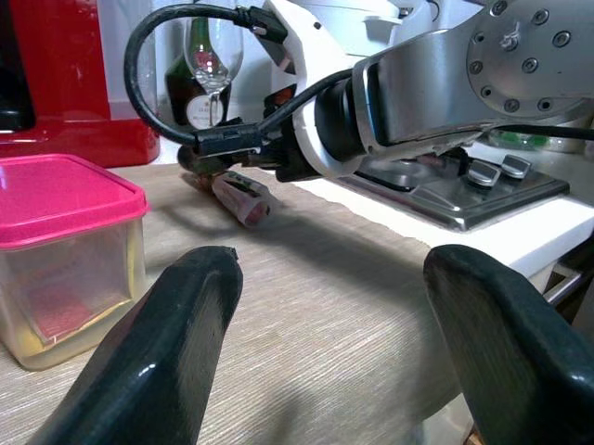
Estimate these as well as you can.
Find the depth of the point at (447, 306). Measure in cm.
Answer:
~8.9 cm
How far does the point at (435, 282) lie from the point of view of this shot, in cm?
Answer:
~9.6 cm
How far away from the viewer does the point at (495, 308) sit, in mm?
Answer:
~69 mm
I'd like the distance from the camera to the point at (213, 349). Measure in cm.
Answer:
~8.1 cm
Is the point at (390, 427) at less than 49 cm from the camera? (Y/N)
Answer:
Y
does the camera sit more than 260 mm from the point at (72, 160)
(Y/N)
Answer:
N
